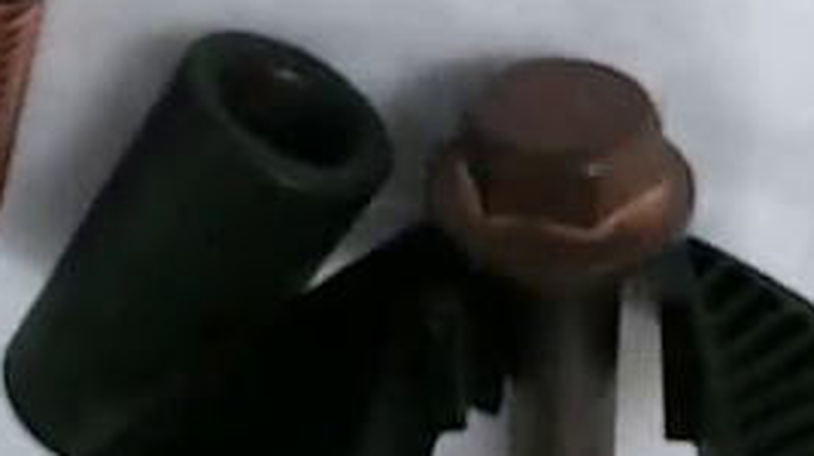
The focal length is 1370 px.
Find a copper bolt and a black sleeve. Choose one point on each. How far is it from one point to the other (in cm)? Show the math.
Copper bolt: at (566, 196), depth ≈ 10.7 cm
Black sleeve: at (201, 232), depth ≈ 10.9 cm
Gap in the image plane ≈ 2.9 cm
Depth gap = 10.9 - 10.7 = 0.2 cm
Straight-line distance = sqrt(gap in the image plane^2 + depth gap^2) = sqrt(2.9^2 + 0.2^2) = 2.9 cm
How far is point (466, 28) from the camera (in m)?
0.115
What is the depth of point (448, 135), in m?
0.119
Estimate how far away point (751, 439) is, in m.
0.100
